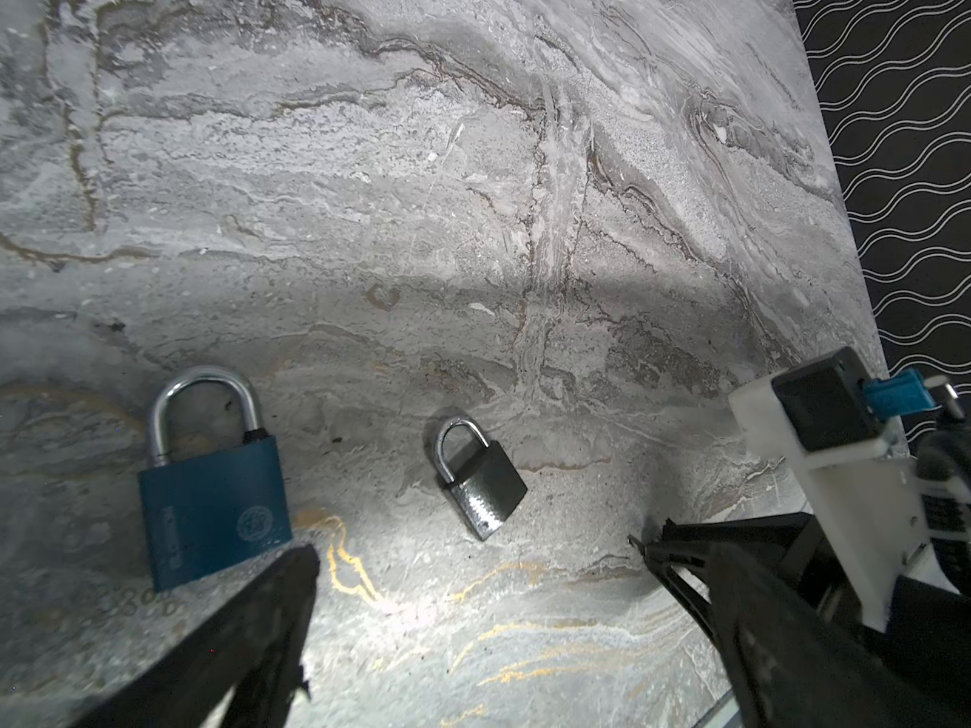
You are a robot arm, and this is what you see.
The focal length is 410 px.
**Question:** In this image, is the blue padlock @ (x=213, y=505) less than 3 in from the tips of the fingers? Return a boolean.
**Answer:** false

